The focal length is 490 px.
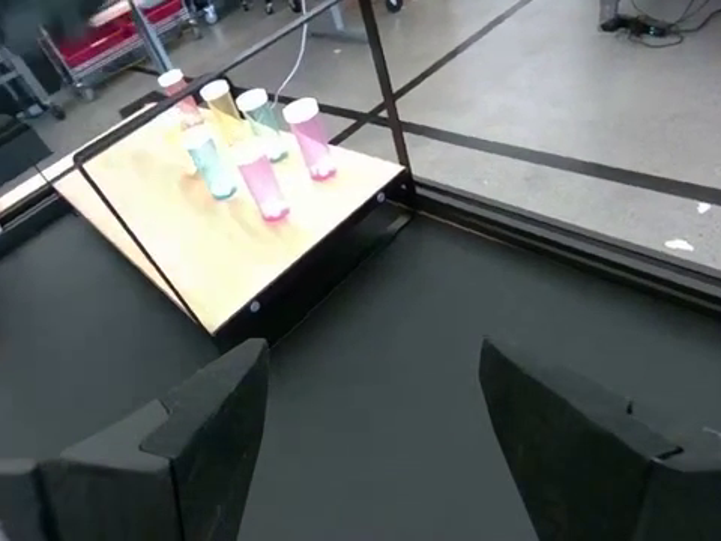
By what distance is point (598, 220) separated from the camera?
4.958ft

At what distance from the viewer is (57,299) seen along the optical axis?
0.46 metres

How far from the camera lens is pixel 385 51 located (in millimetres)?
2926

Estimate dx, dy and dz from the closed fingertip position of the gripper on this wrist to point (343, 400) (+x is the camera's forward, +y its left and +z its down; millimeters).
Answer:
(192, 14, 62)

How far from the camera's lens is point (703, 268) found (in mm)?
287

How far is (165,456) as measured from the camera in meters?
0.06

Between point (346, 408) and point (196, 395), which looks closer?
point (196, 395)

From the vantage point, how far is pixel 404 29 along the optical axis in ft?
10.16

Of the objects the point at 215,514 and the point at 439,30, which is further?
the point at 439,30

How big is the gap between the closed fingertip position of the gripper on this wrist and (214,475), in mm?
49

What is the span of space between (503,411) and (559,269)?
259mm

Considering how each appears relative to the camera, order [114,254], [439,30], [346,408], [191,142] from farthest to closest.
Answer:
[439,30], [114,254], [191,142], [346,408]

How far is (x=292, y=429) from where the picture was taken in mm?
296

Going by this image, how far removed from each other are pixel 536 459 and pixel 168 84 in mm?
566

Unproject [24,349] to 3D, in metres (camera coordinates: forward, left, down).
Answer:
(0.422, 0.310, 0.073)

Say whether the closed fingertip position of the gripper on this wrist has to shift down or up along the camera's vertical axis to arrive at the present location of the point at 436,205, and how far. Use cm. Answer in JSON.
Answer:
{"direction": "up", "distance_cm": 7.1}

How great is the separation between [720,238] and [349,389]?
142.7 centimetres

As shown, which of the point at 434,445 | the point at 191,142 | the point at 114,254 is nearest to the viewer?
the point at 434,445

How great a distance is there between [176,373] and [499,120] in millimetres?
1972

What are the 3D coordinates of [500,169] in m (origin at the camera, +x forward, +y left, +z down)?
(1.822, -0.512, -0.373)

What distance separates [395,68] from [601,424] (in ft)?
9.47

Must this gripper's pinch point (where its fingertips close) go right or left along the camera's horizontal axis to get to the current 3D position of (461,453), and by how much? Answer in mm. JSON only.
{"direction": "right", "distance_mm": 51}

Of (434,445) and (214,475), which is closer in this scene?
(214,475)

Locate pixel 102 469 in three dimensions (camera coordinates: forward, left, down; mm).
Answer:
(42, 23, 18)

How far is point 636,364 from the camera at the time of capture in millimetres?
271

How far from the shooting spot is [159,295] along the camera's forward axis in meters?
0.42

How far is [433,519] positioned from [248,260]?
208mm
